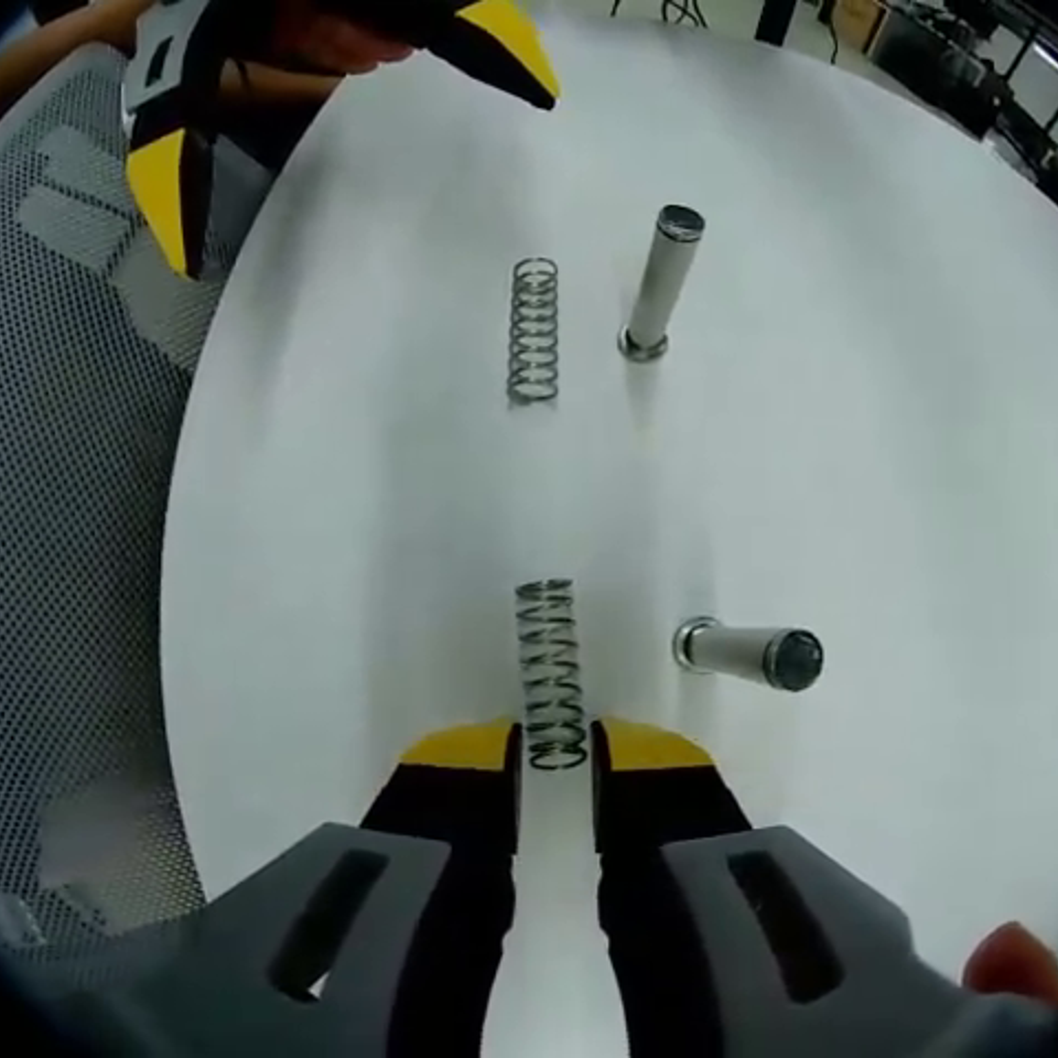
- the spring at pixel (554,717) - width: 1.5 cm
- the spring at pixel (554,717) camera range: 12.0 cm
